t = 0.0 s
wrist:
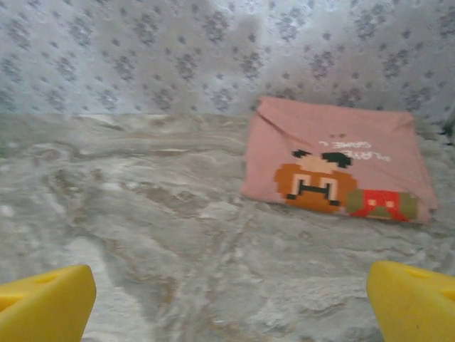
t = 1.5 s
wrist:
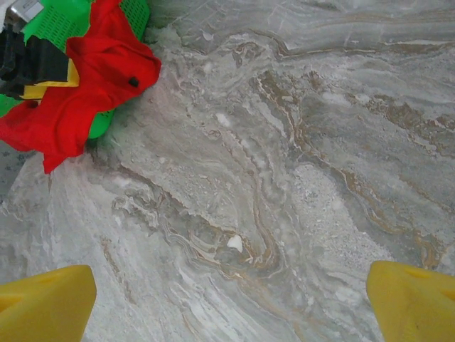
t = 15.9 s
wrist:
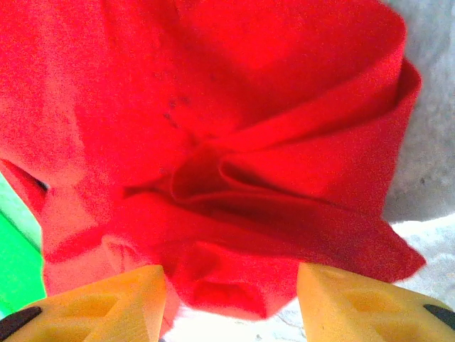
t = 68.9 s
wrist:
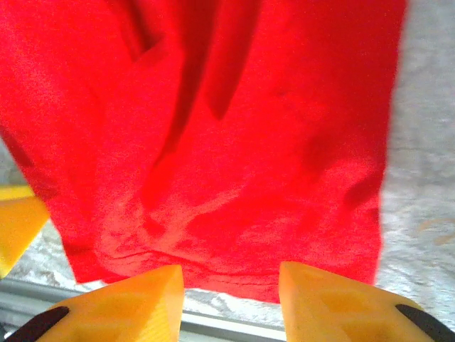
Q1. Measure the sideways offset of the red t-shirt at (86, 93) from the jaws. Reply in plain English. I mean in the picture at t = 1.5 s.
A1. For the red t-shirt at (86, 93): 21.1 cm to the left.

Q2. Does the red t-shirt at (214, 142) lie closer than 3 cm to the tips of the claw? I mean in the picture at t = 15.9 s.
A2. No

